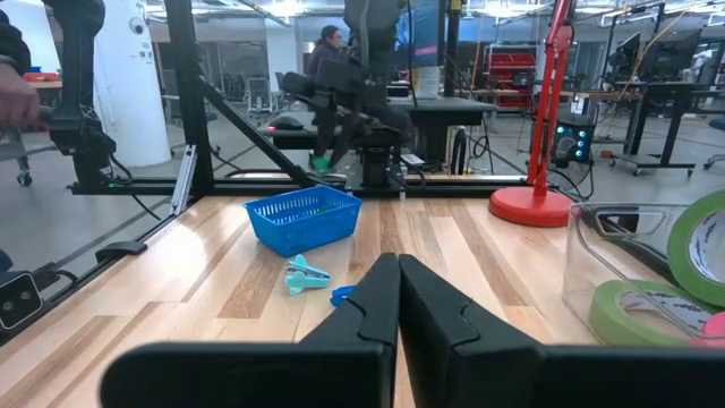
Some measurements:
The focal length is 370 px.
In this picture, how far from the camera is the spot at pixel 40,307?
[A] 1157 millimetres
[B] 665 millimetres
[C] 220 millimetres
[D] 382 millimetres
D

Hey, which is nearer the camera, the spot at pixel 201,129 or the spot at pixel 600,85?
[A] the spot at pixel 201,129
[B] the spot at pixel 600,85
A

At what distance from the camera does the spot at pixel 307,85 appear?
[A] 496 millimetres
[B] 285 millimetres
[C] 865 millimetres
A

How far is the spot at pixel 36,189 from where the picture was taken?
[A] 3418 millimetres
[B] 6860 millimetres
A

